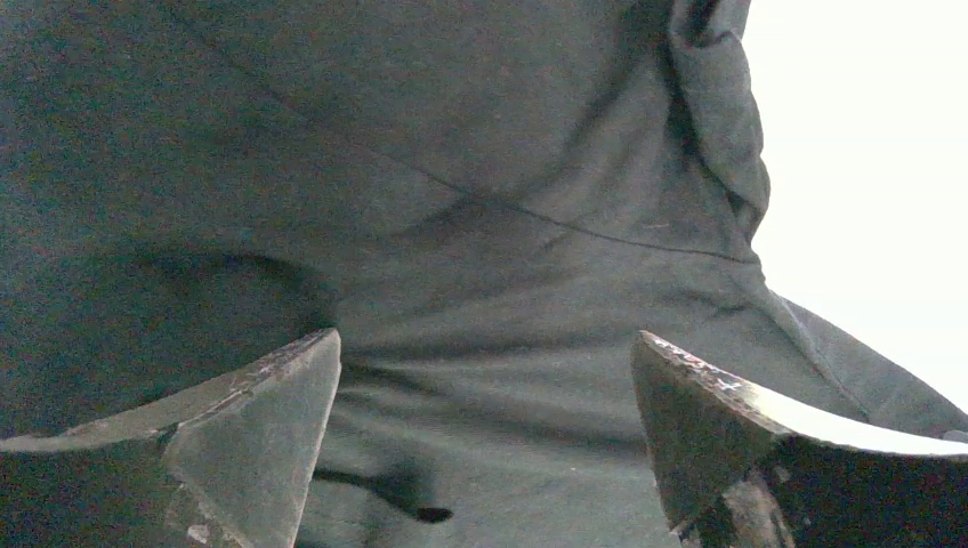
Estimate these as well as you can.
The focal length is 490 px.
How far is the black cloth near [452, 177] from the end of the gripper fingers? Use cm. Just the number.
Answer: 5.3
